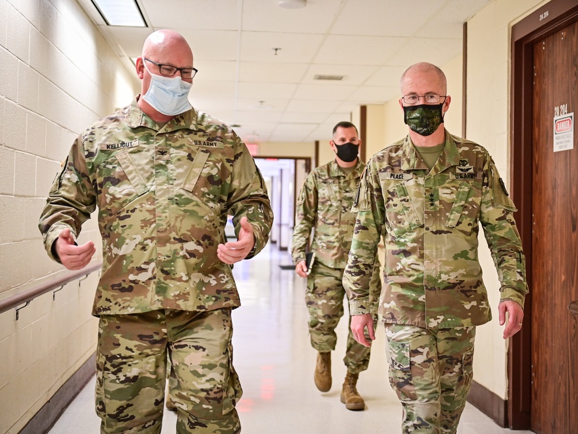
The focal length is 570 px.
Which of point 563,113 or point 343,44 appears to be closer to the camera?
point 563,113

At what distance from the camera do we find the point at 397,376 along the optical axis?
2.03 meters

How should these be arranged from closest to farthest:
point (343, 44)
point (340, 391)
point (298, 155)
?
point (340, 391)
point (343, 44)
point (298, 155)

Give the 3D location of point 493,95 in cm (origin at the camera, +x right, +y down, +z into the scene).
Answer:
(128, -76, 352)

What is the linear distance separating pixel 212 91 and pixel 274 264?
6.64 m

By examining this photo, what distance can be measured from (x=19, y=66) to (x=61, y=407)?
6.38ft

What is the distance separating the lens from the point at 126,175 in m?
1.89

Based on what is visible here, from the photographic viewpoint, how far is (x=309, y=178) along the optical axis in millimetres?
3791

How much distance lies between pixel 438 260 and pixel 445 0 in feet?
7.62

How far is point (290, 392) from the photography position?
3.74 meters

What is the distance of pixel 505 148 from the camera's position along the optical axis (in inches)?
131

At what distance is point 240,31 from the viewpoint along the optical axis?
176 inches

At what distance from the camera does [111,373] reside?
6.07 feet

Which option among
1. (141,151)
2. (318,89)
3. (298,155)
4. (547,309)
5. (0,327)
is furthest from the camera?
(298,155)

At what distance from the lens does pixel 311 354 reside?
4763 mm

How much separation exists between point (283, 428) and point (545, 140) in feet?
7.04

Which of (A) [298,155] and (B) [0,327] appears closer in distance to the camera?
(B) [0,327]

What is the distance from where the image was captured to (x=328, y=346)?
3.62 m

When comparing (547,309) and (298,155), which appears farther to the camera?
(298,155)

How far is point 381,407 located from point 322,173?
1523 millimetres

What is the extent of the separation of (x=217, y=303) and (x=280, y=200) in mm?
17352

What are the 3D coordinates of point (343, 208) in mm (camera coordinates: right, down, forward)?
(354, -55, 3660)

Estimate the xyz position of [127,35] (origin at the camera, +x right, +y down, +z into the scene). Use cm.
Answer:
(-131, -146, 461)
